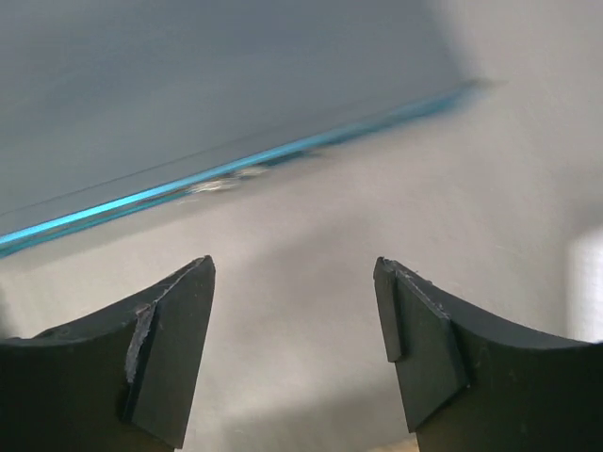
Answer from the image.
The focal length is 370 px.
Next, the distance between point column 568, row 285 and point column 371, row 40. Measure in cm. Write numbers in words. twenty-nine centimetres
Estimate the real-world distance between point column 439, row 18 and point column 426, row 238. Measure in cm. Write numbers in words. twenty centimetres
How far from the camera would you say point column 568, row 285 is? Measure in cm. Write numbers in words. thirty-five centimetres
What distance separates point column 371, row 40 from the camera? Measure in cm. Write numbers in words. thirty-one centimetres
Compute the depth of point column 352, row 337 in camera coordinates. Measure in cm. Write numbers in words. thirty-two centimetres
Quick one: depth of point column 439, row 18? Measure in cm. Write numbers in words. thirty-two centimetres
